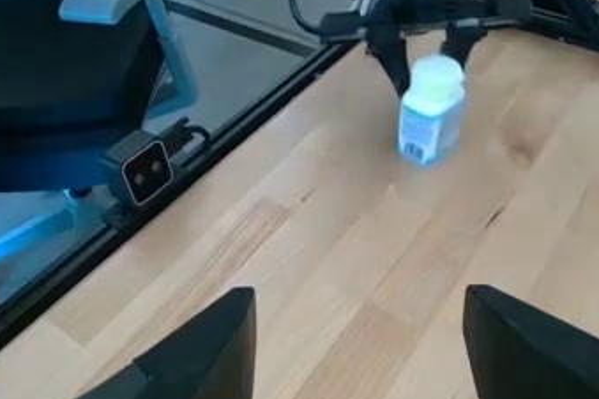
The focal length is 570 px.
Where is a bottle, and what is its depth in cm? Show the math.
Position in the image: (433, 99)
Edge pixels: (419, 162), (444, 56)
Size in pixels = √((444 − 419)² + (162 − 56)²) = 109 px
Actual size ≈ 9.2 cm
Distance from the camera = focal length × actual size ÷ size in pixels = 570 × 9.2 ÷ 109 = 48.1 cm
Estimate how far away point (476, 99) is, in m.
0.57
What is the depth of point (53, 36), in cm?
106.8
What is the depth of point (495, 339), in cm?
9.7
